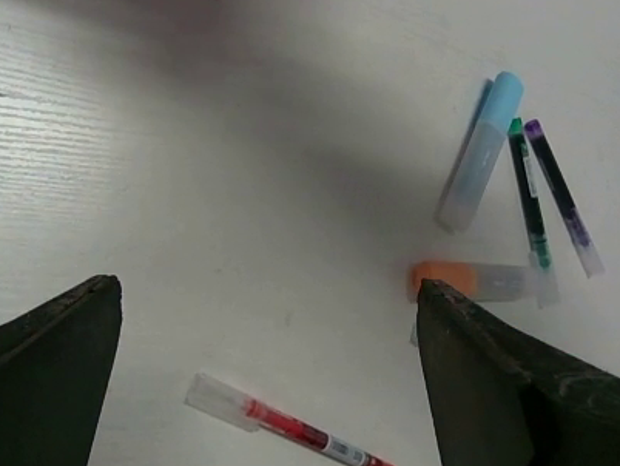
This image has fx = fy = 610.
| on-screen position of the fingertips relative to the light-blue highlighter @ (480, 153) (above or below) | below |
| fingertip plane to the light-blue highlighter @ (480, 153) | 0.206 meters |
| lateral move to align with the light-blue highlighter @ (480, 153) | 0.130 meters to the right |
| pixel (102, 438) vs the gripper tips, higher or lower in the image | lower |
